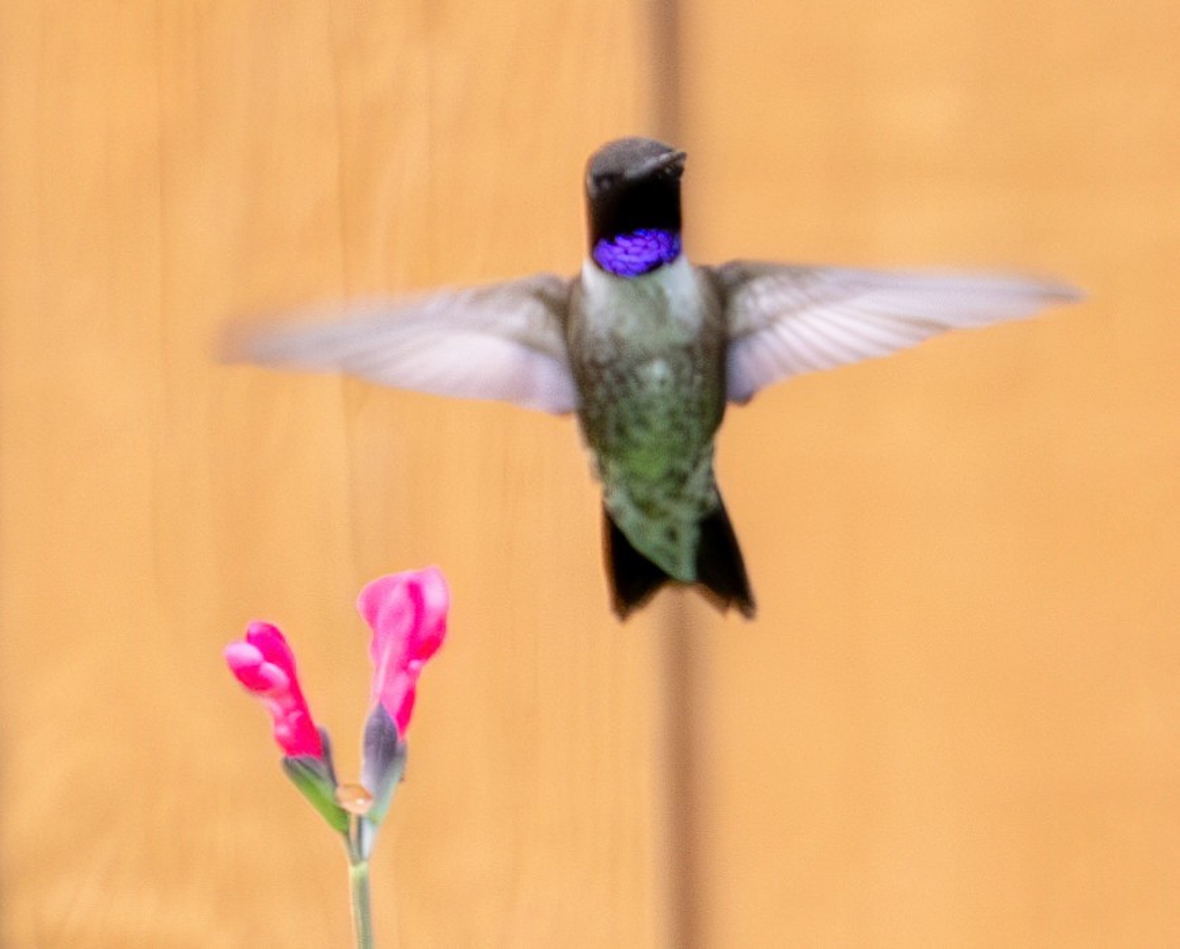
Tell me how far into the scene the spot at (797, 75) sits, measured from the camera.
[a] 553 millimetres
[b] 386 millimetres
[b] 386 millimetres
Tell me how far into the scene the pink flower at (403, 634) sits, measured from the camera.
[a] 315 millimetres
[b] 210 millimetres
[a] 315 millimetres
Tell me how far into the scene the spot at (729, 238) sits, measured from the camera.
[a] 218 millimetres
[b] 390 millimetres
[b] 390 millimetres
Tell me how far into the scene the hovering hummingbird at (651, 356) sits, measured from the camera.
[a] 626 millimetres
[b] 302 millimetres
[b] 302 millimetres
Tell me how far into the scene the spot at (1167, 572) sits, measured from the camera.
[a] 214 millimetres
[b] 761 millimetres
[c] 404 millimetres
[c] 404 millimetres
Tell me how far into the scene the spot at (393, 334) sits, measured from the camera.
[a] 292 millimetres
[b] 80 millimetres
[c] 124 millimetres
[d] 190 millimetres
[a] 292 millimetres
